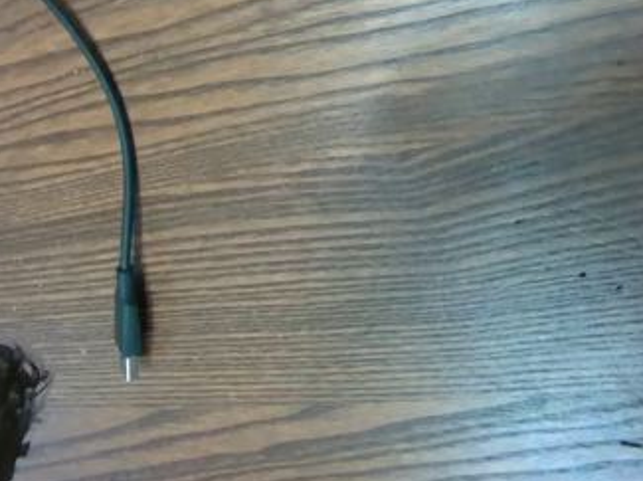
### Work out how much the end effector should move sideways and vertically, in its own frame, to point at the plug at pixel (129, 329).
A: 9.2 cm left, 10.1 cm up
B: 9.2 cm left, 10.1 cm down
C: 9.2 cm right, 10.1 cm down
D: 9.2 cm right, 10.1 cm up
B

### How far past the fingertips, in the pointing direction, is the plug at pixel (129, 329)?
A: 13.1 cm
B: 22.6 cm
A

